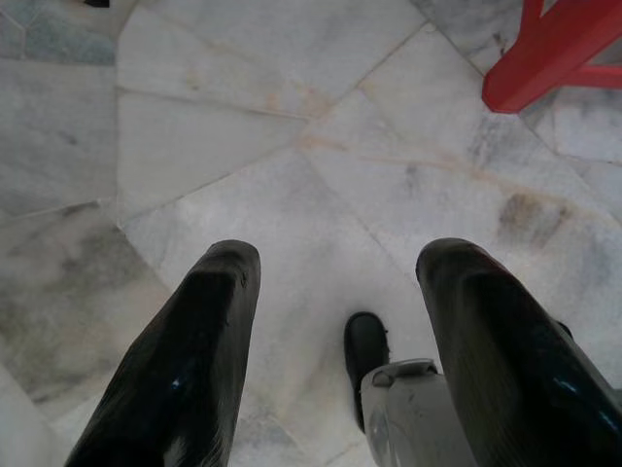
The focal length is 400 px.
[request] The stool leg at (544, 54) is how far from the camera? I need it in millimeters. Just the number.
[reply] 519
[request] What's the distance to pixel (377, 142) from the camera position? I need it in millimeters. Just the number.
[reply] 670
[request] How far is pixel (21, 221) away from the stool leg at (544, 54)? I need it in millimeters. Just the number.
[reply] 856
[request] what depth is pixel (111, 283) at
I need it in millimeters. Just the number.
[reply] 675
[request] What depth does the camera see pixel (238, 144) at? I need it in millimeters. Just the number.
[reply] 678
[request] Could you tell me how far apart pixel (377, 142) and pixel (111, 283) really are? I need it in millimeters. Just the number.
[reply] 511
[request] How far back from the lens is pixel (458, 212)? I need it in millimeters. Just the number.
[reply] 659
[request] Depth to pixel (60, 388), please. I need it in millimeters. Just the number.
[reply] 670
